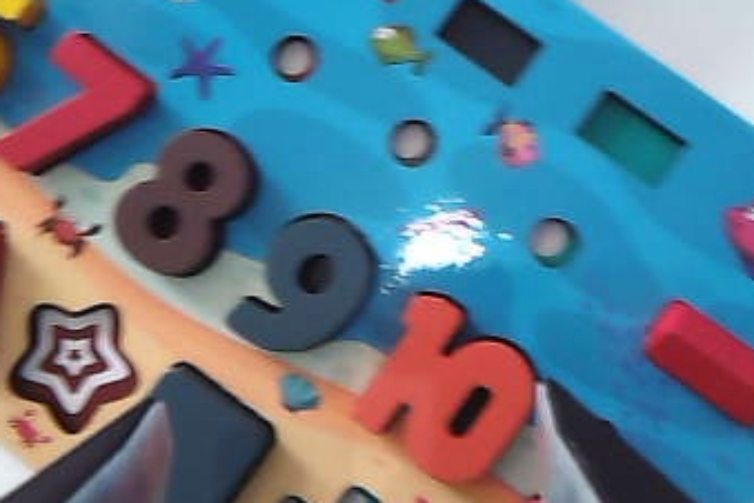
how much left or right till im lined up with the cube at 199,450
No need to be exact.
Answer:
4 centimeters left
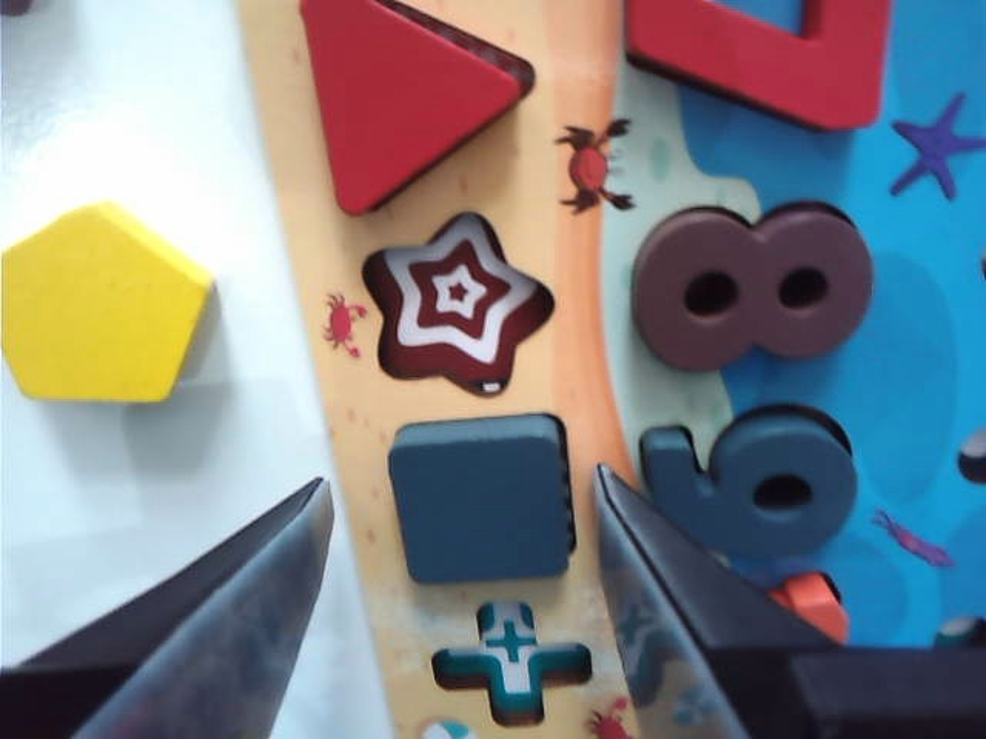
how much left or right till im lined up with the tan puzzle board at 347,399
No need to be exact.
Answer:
2 centimeters left
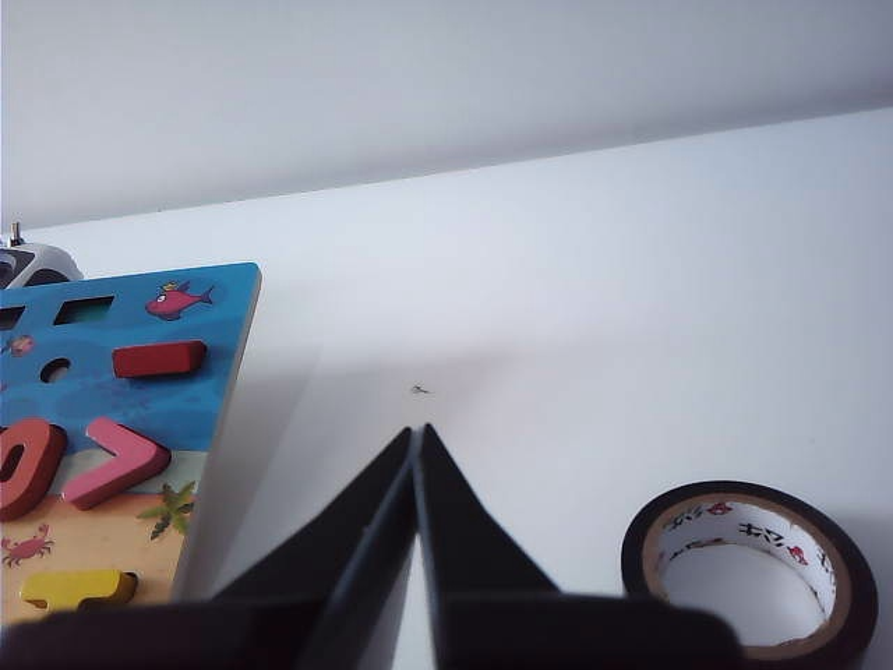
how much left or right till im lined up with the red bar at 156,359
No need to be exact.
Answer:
11 centimeters left
